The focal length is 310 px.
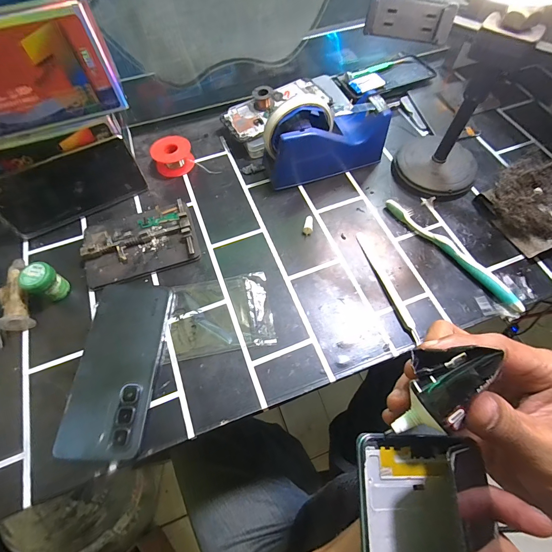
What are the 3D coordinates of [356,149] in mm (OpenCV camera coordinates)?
(113, -177, 430)

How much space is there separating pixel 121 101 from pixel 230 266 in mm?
217

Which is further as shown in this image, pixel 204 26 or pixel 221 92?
pixel 221 92

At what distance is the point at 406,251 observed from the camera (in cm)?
36.3

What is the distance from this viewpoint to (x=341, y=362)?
308 millimetres

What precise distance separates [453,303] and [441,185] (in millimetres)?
153

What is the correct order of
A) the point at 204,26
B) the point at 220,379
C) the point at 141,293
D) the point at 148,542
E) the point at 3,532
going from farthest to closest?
the point at 148,542, the point at 3,532, the point at 204,26, the point at 141,293, the point at 220,379

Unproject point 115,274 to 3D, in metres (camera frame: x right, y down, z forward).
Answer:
(-0.184, -0.001, 0.351)

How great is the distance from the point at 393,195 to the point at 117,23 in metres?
0.39

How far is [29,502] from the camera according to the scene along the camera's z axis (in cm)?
25.8

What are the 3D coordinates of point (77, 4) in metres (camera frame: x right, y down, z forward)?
(-0.173, -0.237, 0.267)

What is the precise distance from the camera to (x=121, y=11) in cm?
35.5

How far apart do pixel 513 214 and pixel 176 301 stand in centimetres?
39.8

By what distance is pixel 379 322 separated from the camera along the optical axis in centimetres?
32.4

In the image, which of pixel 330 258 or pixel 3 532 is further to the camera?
pixel 3 532

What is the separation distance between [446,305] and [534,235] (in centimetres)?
14.9

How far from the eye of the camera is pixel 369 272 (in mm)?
351

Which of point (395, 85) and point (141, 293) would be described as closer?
point (141, 293)

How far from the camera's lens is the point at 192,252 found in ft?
1.17

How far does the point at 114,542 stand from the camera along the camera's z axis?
2.404ft

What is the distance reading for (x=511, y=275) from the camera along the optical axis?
34.8 cm

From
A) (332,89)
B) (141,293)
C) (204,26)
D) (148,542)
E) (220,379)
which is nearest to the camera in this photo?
(220,379)

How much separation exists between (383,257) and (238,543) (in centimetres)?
42.9
